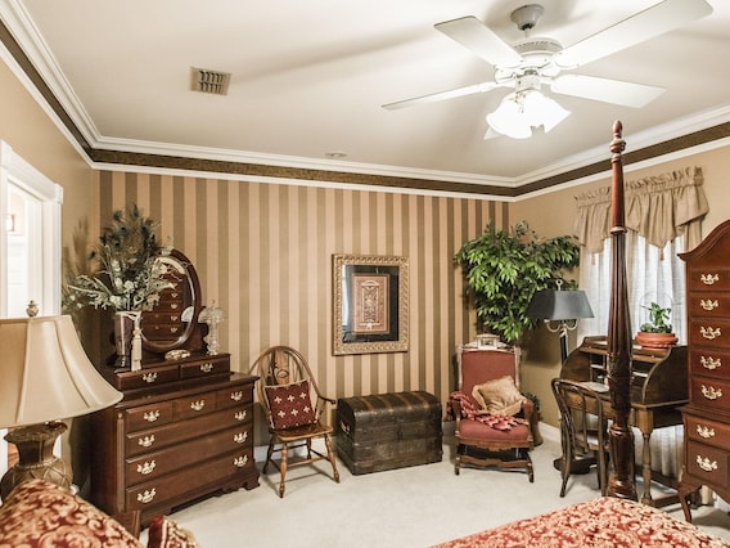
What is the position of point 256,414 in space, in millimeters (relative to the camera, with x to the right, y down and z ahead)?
(-951, 1234, 4169)

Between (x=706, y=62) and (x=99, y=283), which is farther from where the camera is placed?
(x=99, y=283)

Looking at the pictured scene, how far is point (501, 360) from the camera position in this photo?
436 centimetres

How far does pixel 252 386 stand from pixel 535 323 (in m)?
2.85

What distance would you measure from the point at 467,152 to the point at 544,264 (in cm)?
129

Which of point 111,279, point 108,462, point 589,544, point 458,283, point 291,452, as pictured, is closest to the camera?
point 589,544

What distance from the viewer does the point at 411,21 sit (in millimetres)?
2092

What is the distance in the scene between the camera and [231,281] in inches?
164

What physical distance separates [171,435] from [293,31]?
2.56 metres

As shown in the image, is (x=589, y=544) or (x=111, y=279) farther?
(x=111, y=279)

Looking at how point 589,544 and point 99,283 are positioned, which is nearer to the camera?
point 589,544

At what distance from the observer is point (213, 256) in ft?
13.5

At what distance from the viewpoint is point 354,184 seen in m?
4.61

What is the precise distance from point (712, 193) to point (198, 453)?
3.99m

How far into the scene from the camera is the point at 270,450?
390 cm

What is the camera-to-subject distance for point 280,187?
4.37 meters

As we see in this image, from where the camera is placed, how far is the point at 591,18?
2.08 m

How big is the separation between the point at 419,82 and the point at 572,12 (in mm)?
898

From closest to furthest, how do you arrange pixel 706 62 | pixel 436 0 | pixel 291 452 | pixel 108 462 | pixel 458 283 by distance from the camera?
pixel 436 0, pixel 706 62, pixel 108 462, pixel 291 452, pixel 458 283

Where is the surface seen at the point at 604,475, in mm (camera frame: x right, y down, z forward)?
(1601, 1343, 3134)

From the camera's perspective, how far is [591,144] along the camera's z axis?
3.93 meters

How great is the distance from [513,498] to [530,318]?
1546 mm

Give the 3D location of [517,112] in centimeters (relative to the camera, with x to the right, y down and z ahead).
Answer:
(65, -69, 200)
